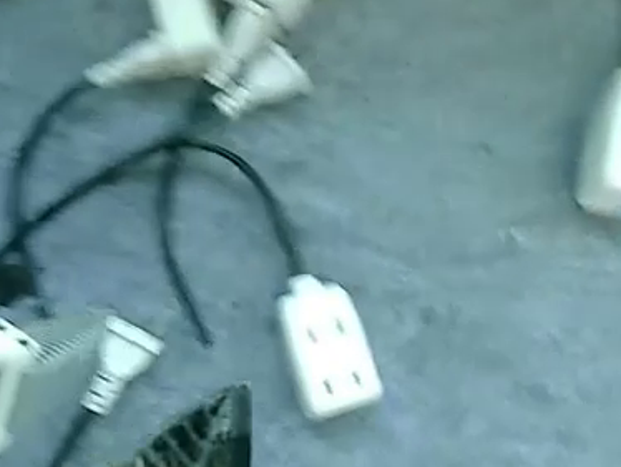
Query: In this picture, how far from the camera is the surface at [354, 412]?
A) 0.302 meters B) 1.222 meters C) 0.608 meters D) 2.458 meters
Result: A)
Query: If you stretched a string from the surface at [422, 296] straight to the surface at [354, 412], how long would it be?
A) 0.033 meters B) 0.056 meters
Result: B)
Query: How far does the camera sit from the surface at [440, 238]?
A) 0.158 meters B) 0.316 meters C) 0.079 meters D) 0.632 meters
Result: B)
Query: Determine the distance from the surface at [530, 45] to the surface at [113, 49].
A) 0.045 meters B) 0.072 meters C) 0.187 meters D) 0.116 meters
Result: C)
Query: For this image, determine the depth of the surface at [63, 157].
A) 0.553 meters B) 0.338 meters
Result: B)
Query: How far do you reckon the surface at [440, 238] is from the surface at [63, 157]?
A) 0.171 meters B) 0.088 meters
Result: A)
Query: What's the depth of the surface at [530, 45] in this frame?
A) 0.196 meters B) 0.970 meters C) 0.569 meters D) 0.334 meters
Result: D)
